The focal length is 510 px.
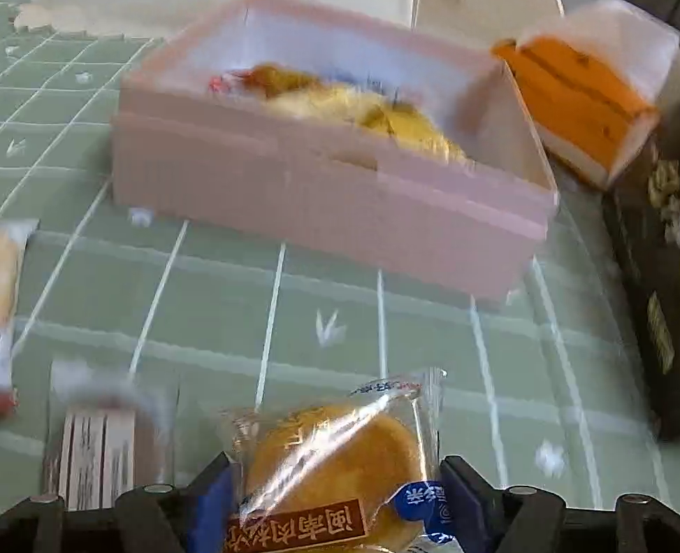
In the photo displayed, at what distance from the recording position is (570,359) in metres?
0.236

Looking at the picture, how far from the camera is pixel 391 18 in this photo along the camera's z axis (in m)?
0.387

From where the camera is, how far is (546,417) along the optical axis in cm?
20.7

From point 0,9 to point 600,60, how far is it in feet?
1.985

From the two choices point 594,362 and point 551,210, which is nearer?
point 551,210

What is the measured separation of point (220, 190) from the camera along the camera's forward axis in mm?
227

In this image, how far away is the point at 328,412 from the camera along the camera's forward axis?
13.4 cm

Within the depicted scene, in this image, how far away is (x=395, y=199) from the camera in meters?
0.219

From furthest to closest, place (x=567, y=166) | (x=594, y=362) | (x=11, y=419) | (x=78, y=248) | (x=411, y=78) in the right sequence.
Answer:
1. (x=567, y=166)
2. (x=411, y=78)
3. (x=594, y=362)
4. (x=78, y=248)
5. (x=11, y=419)

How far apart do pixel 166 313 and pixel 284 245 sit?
0.068m

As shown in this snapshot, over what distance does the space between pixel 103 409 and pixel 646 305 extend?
0.272m

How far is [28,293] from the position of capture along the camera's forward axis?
18.9 centimetres

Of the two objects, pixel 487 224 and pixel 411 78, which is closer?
pixel 487 224

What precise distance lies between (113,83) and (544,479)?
35.6cm

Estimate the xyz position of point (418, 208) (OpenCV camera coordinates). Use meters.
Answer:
(0.033, -0.029, 0.220)

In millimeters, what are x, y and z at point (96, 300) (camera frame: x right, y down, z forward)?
(-98, 8, 196)

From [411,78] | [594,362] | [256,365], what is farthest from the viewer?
[411,78]

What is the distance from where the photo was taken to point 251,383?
186 mm

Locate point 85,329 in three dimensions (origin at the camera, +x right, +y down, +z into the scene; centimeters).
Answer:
(-9.8, 1.8, 18.4)

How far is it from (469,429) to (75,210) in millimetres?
206

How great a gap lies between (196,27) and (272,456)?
24.3 centimetres

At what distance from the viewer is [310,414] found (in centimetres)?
13.5
